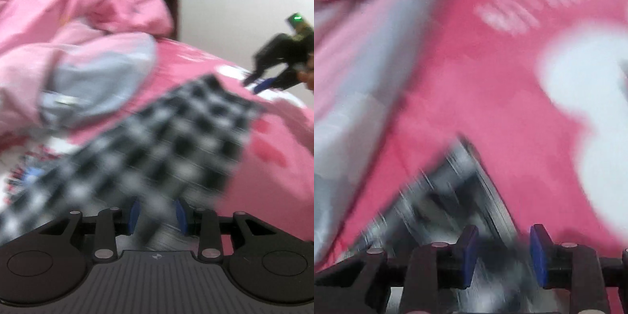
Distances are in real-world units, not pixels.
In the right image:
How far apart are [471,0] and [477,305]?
373 millimetres

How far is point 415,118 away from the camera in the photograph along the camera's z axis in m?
0.325

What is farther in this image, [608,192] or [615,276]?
[608,192]

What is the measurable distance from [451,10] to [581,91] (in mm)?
260

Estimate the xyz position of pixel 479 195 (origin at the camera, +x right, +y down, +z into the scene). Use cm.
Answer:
(0.7, 3.1, 23.8)

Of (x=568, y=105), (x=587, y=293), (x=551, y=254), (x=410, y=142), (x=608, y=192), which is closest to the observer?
(x=587, y=293)

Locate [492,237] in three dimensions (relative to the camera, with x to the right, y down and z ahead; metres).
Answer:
(0.015, 0.060, 0.216)

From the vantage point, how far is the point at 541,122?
23.6cm

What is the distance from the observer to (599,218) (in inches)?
7.09

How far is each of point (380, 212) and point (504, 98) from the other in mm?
168

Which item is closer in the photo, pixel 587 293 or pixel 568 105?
pixel 587 293

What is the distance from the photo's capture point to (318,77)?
345 millimetres

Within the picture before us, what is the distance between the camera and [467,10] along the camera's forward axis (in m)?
0.370

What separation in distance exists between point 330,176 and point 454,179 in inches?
5.83

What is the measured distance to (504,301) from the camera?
0.624 ft

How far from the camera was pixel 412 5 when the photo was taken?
0.362 meters

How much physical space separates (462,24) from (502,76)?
129mm

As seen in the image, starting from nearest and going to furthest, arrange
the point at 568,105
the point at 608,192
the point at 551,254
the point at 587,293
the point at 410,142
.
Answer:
the point at 587,293, the point at 551,254, the point at 608,192, the point at 568,105, the point at 410,142

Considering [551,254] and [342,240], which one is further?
[342,240]

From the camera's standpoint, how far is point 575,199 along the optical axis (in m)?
0.195

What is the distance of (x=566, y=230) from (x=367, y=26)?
1.125 ft

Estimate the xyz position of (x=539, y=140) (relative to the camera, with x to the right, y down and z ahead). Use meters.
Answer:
(0.054, -0.013, 0.230)

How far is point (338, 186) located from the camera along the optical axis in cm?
30.7
